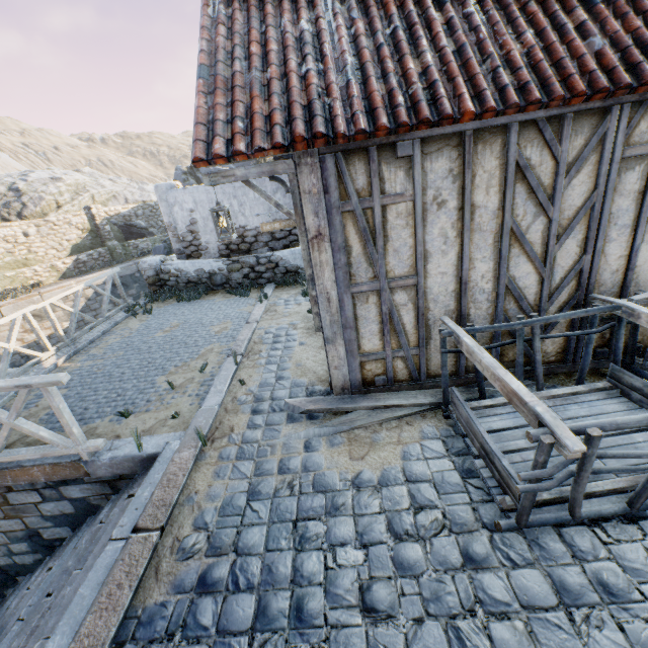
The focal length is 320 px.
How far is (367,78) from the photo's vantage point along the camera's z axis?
3082mm

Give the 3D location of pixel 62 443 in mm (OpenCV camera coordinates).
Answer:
(-3086, 1415, 3820)

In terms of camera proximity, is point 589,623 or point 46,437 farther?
point 46,437

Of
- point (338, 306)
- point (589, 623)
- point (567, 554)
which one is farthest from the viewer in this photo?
point (338, 306)

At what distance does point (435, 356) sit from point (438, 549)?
2082 millimetres

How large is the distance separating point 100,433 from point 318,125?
15.1ft

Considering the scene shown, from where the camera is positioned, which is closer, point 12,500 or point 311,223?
point 311,223

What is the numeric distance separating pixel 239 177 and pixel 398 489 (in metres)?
4.79

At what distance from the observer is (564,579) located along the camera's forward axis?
2.15 metres

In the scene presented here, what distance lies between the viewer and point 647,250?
3.46m

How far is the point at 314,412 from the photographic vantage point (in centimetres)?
400

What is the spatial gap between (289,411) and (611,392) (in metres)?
3.62

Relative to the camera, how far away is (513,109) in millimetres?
2824

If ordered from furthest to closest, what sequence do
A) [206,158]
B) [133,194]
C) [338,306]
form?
1. [133,194]
2. [338,306]
3. [206,158]

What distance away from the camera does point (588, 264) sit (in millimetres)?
3486

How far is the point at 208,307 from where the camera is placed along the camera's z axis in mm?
8680

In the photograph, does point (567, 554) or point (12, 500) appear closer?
point (567, 554)

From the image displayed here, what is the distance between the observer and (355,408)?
3.92 m

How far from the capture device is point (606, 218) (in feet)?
10.8

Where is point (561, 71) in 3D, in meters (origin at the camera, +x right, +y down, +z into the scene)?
(2.10, -2.24, 2.87)

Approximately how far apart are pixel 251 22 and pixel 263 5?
0.38 metres

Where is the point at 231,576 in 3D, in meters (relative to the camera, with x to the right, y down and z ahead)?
(-0.71, 1.93, 2.48)

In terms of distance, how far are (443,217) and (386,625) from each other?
3.37 meters
